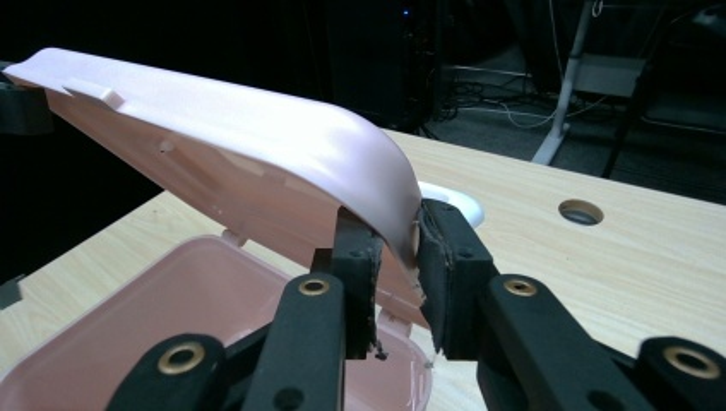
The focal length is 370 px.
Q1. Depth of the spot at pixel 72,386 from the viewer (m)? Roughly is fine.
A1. 0.24 m

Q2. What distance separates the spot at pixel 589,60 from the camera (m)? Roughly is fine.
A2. 1.42 m

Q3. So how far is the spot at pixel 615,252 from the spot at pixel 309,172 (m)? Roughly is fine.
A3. 0.43 m

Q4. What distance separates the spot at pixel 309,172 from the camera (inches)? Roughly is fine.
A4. 3 in

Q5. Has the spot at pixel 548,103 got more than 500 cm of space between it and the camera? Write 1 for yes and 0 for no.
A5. 0

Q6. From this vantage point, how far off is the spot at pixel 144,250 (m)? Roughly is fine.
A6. 0.48 m

